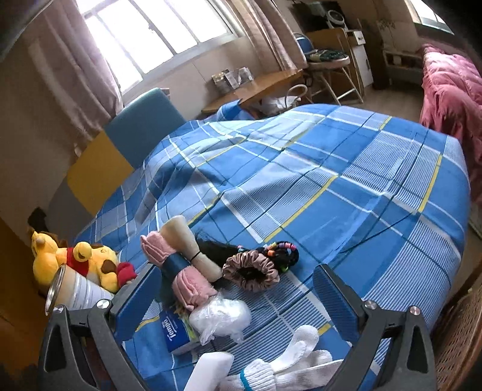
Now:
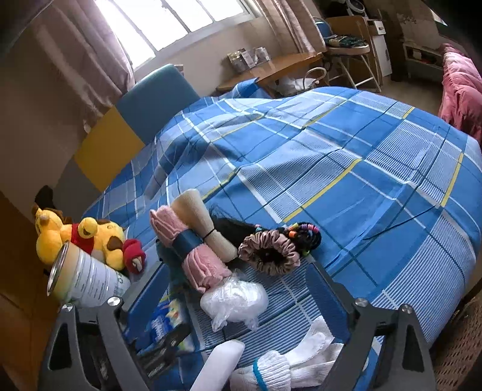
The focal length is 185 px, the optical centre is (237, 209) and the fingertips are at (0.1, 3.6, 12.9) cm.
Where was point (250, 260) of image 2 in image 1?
[234, 279]
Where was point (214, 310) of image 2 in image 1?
[202, 326]
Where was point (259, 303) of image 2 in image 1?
[242, 318]
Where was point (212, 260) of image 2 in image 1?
[198, 281]
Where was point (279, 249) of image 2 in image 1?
[259, 267]
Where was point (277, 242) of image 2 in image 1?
[257, 261]
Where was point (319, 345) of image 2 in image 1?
[300, 352]
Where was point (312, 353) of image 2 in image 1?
[294, 360]
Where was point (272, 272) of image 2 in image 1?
[255, 289]
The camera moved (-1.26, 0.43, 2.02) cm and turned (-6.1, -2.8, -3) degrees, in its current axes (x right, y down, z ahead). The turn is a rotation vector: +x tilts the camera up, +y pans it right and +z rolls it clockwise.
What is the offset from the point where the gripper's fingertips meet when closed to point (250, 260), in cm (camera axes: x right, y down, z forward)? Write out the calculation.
Same point in image 1: (234, 279)
Lens distortion: too large to triangulate
Depth ≈ 21.7 cm
Right of the camera = (x − centre x) × depth / focal length = (250 − 237) × 21.7 / 185 = 1.5 cm
Down from the camera = (y − centre y) × depth / focal length = (260 − 209) × 21.7 / 185 = 6.0 cm
Offset = (right, down, depth) − fingertips = (1.5, 6.0, 21.7) − (0.1, 3.6, 12.9) = (1.4, 2.4, 8.8) cm
Between the fingers? no
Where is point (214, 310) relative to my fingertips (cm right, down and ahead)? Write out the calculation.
Same point in image 1: (202, 326)
Lens distortion: too large to triangulate
Depth ≈ 17.6 cm
Right of the camera ≈ -2.4 cm
Down from the camera ≈ 10.7 cm
Offset = (right, down, depth) − fingertips = (-2.4, 10.7, 17.6) − (0.1, 3.6, 12.9) = (-2.5, 7.1, 4.7) cm
Between the fingers? no
